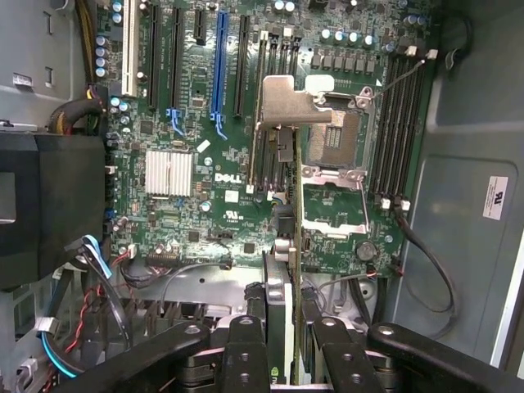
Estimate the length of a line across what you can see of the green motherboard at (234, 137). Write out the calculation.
Real size ≈ 26.3 cm
Edges: (110, 137), (379, 137)
Size in the image = 379 - 110 = 269 px
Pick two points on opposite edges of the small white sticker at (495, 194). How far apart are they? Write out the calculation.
Real size ≈ 3.0 cm
Edges: (491, 219), (499, 177)
Size in the image = sqrt((499 - 491)^2 + (219 - 177)^2) = 43 px
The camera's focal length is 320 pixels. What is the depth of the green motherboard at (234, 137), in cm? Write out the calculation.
Depth = focal length * real size / size in the image = 320 * 26.3 / 269 = 31.3 cm
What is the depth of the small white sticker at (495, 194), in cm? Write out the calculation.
Depth = focal length * real size / size in the image = 320 * 3.0 / 43 = 22.3 cm
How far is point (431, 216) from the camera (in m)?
0.30
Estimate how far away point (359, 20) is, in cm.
30.2
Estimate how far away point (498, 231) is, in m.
0.22
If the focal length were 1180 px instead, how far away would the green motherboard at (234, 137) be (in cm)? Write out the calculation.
Depth = focal length * real size / size in the image = 1180 * 26.3 / 269 = 115.4 cm
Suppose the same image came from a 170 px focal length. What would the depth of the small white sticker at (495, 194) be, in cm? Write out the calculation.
Depth = focal length * real size / size in the image = 170 * 3.0 / 43 = 11.9 cm
